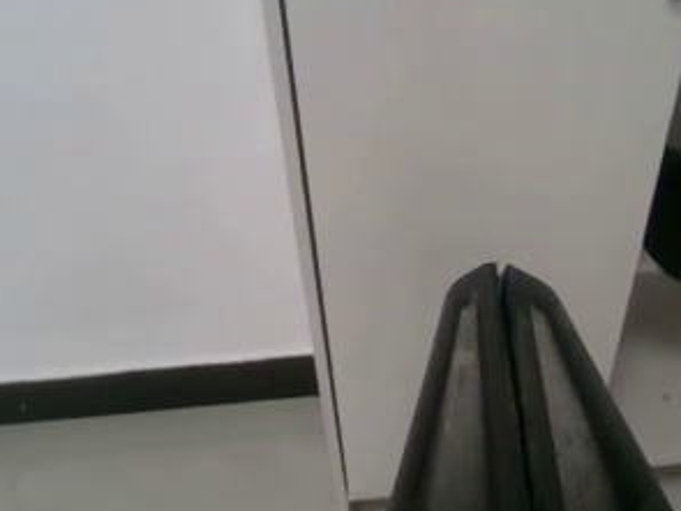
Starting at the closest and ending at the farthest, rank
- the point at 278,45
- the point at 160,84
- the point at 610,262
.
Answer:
the point at 278,45
the point at 610,262
the point at 160,84

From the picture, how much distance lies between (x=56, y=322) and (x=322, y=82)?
1.939 feet

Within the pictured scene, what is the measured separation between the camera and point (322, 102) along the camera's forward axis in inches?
17.51

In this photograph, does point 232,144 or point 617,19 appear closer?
point 617,19

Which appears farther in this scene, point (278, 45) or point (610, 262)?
point (610, 262)

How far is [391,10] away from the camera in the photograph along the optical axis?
1.371ft

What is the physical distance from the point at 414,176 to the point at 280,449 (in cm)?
54.2

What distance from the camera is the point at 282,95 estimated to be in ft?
1.42

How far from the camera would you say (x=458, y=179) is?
48.6 cm

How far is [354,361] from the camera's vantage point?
57.4 centimetres

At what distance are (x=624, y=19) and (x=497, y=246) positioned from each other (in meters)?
0.17

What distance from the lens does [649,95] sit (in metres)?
0.46

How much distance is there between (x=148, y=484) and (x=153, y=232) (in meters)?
0.30

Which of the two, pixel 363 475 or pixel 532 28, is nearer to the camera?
pixel 532 28

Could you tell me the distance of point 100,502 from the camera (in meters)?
0.90

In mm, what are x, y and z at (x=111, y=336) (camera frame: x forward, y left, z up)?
(923, 264, -96)

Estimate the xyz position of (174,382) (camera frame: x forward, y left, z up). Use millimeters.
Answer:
(960, 203, -158)

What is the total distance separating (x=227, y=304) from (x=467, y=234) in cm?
45.0

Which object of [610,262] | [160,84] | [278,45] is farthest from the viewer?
[160,84]

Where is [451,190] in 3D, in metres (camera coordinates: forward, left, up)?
(0.491, -0.073, 0.042)

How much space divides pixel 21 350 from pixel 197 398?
20.7cm

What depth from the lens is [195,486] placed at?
2.954 ft

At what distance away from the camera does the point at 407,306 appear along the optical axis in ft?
1.79
